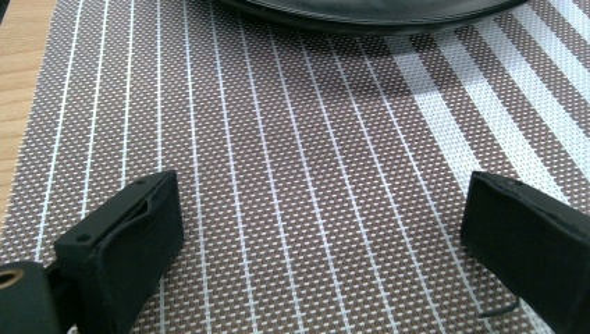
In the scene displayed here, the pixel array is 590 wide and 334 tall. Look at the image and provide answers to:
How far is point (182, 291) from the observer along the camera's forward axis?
8.9 cm

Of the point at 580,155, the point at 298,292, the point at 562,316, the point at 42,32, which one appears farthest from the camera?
the point at 42,32

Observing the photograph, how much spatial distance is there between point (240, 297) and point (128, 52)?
0.385ft

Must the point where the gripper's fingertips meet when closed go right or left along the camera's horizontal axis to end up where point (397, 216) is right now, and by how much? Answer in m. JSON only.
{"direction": "right", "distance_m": 0.024}

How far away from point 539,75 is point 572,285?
10.7cm

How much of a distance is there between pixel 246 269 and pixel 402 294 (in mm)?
47

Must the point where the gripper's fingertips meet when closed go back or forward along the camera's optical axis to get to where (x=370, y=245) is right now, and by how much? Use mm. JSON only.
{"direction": "back", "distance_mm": 18}

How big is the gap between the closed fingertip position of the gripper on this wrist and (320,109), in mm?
31

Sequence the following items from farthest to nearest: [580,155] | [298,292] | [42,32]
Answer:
[42,32] > [580,155] > [298,292]

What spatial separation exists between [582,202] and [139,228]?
0.448ft

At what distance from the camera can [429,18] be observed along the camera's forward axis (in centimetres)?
10.4

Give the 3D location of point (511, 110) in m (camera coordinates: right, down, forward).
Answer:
(0.087, -0.023, 0.120)

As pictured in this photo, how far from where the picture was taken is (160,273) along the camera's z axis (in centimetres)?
7.5

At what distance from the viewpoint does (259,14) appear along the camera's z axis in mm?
112

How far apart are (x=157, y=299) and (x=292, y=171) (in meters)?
0.058

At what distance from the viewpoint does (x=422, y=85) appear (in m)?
0.126

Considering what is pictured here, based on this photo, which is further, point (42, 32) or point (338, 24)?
point (42, 32)

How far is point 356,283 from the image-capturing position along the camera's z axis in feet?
0.296

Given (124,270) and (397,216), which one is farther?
(397,216)

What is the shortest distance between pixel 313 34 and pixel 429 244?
103 millimetres

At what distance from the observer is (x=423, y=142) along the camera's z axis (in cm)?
11.3

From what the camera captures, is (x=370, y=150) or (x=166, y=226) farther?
(x=370, y=150)

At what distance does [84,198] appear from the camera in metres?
0.103

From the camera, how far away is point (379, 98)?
123 millimetres

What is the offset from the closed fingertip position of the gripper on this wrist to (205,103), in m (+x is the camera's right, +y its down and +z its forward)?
(-0.046, -0.033, 0.008)

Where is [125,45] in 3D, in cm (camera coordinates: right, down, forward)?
(-7.8, -5.6, 13.8)

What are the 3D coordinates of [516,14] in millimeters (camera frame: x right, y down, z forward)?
(109, -75, 147)
